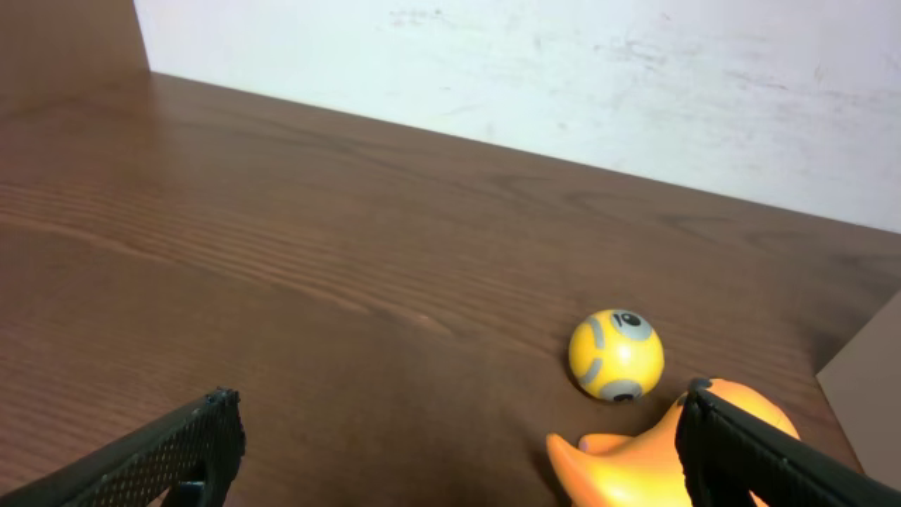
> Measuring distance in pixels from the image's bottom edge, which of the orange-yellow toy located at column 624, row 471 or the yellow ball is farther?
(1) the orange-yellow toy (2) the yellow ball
(2) the yellow ball
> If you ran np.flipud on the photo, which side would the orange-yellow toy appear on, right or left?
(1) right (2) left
(1) right
